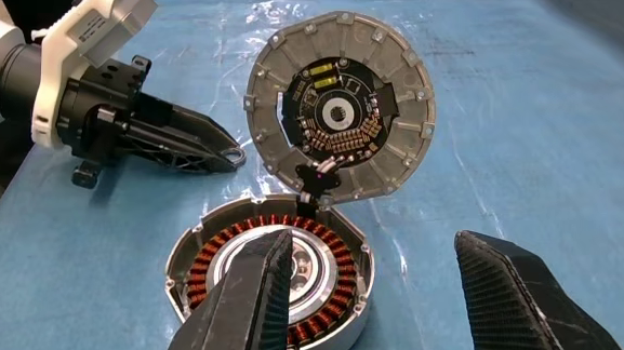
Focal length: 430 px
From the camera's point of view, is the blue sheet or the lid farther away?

blue sheet

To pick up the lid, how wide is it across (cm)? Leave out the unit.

9

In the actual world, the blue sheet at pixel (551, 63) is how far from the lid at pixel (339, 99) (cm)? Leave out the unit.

33

